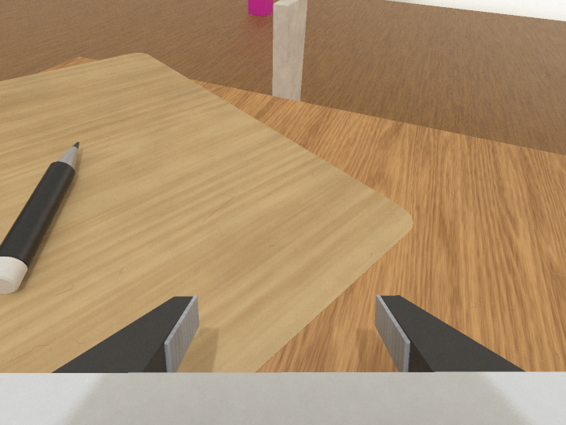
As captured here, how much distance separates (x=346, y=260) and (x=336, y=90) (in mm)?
1902

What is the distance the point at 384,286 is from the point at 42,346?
0.182m

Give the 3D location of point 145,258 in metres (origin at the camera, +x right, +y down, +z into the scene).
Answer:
(-0.084, 0.028, 0.196)

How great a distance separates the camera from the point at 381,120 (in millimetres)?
333

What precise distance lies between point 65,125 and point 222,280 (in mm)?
241

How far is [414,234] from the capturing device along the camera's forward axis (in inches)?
8.62

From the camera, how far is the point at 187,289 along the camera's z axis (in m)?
0.182

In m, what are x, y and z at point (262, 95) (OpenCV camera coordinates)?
(-0.024, -0.134, 0.365)

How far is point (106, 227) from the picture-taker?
21.3 cm

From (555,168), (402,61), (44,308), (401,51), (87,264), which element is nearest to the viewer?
(44,308)

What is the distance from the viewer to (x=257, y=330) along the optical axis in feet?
0.543

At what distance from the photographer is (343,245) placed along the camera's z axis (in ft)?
0.684

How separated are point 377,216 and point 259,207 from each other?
86mm

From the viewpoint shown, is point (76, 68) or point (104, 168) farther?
point (76, 68)

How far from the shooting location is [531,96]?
76.66 inches

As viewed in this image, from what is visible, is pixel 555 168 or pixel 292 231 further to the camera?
pixel 555 168

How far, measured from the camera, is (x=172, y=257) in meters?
0.197

